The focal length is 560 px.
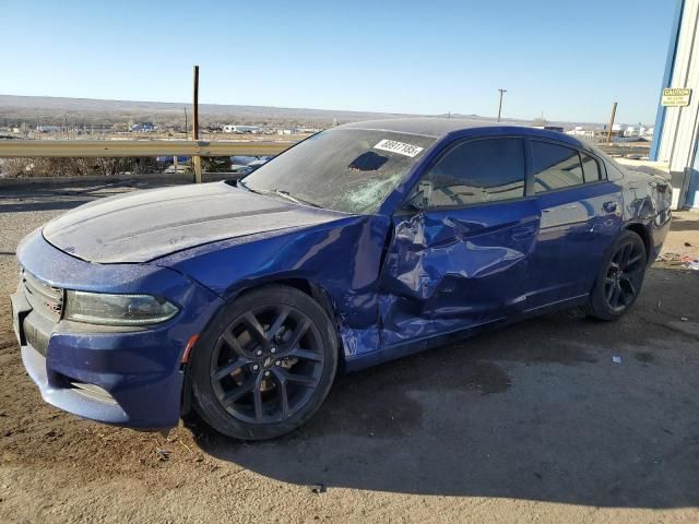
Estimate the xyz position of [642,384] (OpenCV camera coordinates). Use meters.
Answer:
(1.96, 0.82, 3.77)

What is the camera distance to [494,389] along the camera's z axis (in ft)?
11.8

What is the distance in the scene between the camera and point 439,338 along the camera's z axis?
3.54 m

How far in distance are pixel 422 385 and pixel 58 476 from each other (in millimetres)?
2050

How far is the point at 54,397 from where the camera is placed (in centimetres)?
258

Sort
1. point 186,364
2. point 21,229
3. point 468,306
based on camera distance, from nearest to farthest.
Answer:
point 186,364, point 468,306, point 21,229

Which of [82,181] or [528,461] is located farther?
[82,181]

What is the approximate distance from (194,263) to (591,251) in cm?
315

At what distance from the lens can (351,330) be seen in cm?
313

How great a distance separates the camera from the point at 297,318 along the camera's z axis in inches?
113

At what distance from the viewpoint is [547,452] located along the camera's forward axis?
2934 mm

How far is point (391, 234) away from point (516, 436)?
4.26 feet

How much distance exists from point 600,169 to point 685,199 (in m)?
7.52

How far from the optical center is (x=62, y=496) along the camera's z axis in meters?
2.43

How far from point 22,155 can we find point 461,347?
369 inches

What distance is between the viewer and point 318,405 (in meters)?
3.00

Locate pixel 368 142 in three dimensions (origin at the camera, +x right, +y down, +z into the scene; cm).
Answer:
(13, -82, 388)

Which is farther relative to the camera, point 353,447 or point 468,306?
point 468,306

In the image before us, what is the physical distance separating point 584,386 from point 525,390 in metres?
0.42

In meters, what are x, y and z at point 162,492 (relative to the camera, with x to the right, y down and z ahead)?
(-0.82, 1.02, 2.49)

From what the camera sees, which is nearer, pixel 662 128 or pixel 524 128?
pixel 524 128

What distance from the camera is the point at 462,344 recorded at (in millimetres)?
4238

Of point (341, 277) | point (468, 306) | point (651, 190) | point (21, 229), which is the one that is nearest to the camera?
point (341, 277)
